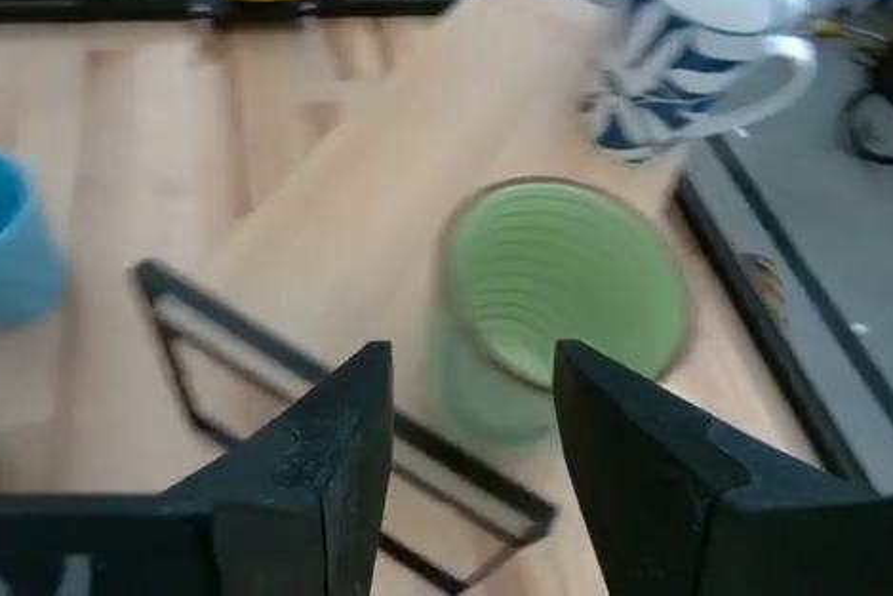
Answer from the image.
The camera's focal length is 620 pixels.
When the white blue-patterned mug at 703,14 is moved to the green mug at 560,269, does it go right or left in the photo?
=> left
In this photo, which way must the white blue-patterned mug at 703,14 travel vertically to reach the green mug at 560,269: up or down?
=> down
